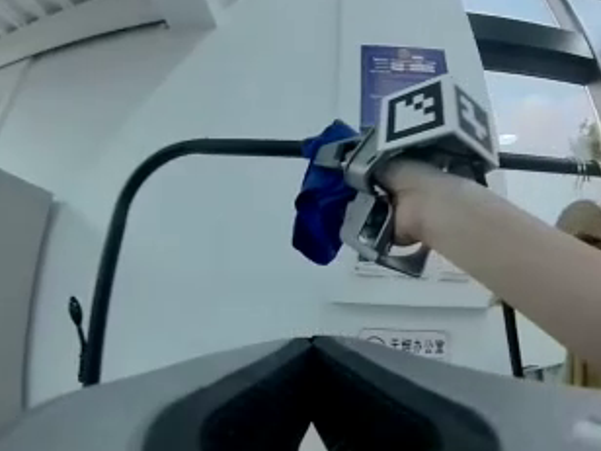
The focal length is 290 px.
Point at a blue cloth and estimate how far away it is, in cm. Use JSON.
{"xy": [322, 198], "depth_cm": 33.0}
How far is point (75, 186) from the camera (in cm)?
94.7
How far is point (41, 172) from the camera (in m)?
0.99
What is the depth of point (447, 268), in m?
0.72
